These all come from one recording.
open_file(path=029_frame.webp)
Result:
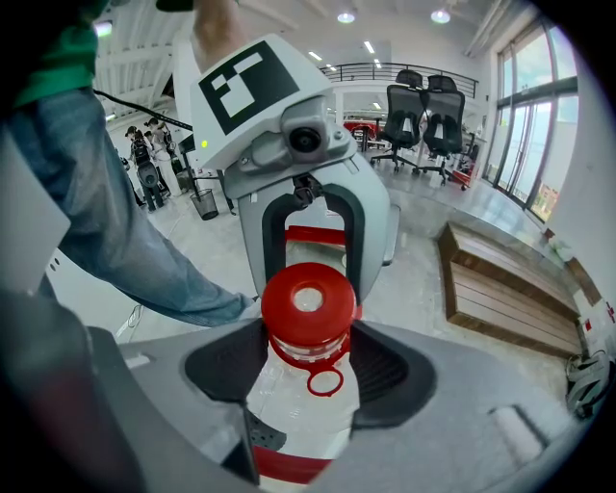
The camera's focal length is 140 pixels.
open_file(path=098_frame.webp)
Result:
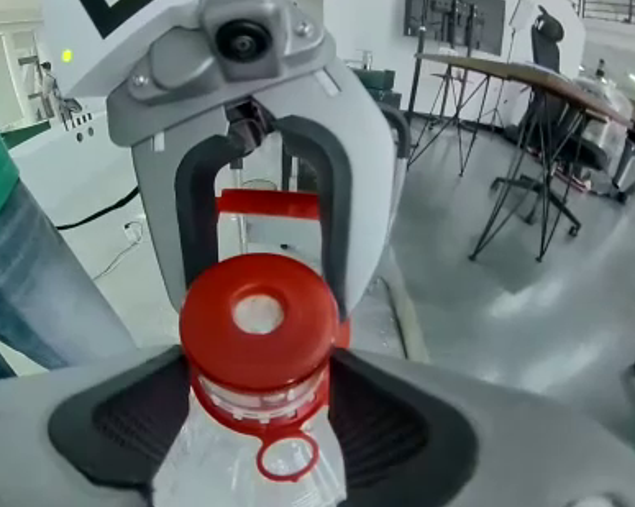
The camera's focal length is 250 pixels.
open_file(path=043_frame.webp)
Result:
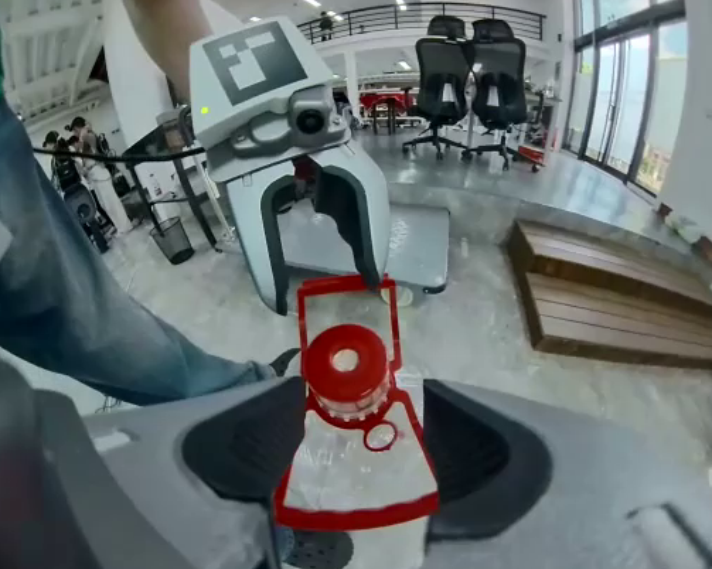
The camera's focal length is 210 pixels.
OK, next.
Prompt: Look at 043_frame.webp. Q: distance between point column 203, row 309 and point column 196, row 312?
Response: 4.0cm or so.

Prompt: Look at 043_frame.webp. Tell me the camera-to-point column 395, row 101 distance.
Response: I'd say 303.1cm.

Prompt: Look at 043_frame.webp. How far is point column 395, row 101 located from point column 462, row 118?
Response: Somewhere around 239.2cm.

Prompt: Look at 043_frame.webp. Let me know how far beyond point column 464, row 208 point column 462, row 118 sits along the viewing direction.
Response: Roughly 41.5cm farther from the camera.

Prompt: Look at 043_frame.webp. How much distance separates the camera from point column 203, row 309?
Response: Point column 203, row 309 sits about 94.0cm away.

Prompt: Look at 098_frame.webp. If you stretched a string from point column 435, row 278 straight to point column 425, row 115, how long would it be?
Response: About 289.3cm apart.

